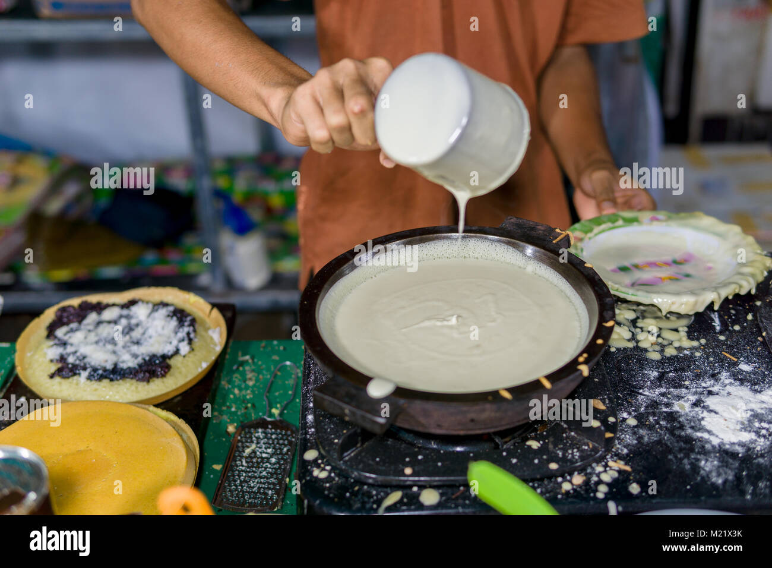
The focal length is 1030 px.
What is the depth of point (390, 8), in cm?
115.1
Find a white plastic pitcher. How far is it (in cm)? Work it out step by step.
Position in the image: (451, 125)
Edge pixels: (383, 86), (519, 163)
Size in the image = √((519 − 383)² + (163 − 86)²) = 156 px
Physical size ≈ 12.9 cm
Distance from the camera = focal length × physical size / size in the image = 1030 × 12.9 / 156 = 85.2 cm
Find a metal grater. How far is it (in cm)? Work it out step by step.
Position in the image: (259, 460)
Edge pixels: (239, 511), (295, 365)
Size in the image = √((295 − 239)² + (511 − 365)²) = 156 px
Physical size ≈ 14.2 cm
Distance from the camera = focal length × physical size / size in the image = 1030 × 14.2 / 156 = 93.8 cm
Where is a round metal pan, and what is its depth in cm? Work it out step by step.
Position in the image: (457, 405)
Edge pixels: (316, 391), (610, 298)
Size in the image = √((610 − 316)² + (391 − 298)²) = 308 px
Physical size ≈ 23.7 cm
Distance from the camera = focal length × physical size / size in the image = 1030 × 23.7 / 308 = 79.3 cm
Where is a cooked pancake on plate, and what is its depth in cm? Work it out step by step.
Position in the image: (120, 346)
Edge pixels: (15, 360), (225, 332)
Size in the image = √((225 − 15)² + (360 − 332)²) = 212 px
Physical size ≈ 22.3 cm
Distance from the camera = focal length × physical size / size in the image = 1030 × 22.3 / 212 = 108.3 cm
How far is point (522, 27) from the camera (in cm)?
121.1
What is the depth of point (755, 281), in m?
0.997
